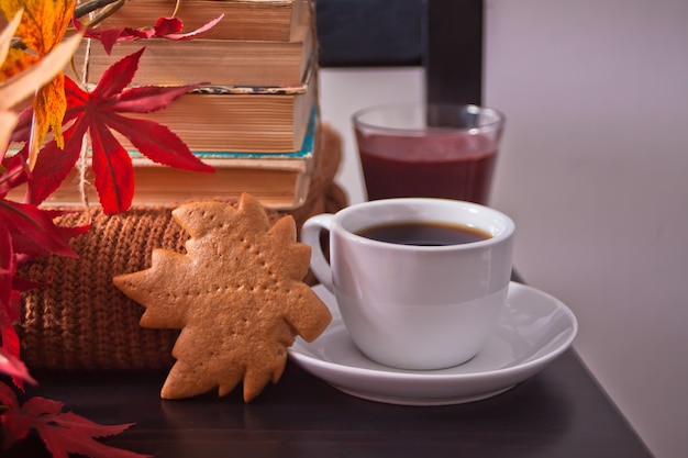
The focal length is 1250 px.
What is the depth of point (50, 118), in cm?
51.4
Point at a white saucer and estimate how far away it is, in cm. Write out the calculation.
Location: (458, 383)
Edges: (298, 364), (575, 335)
Apparent size = sqrt((575 - 298)^2 + (364 - 335)^2) = 279 px
Real size: about 13.7 cm
Depth = focal length * real size / apparent size = 1250 * 13.7 / 279 = 61.4 cm
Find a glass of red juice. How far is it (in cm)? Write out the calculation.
Location: (429, 151)
Edges: (358, 148), (497, 151)
Apparent size = sqrt((497 - 358)^2 + (151 - 148)^2) = 139 px
Real size: about 9.1 cm
Depth = focal length * real size / apparent size = 1250 * 9.1 / 139 = 81.8 cm
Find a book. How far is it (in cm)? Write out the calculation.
Location: (221, 183)
Edges: (10, 197), (315, 168)
Apparent size = sqrt((315 - 10)^2 + (197 - 168)^2) = 306 px
Real size: about 17.1 cm
Depth = focal length * real size / apparent size = 1250 * 17.1 / 306 = 69.9 cm
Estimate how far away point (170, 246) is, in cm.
61.2
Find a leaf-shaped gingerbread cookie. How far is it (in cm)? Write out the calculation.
Location: (228, 298)
Edges: (219, 392), (245, 194)
Apparent size = sqrt((245 - 219)^2 + (392 - 194)^2) = 200 px
Real size: about 9.4 cm
Depth = focal length * real size / apparent size = 1250 * 9.4 / 200 = 58.8 cm
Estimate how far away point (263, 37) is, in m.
0.658
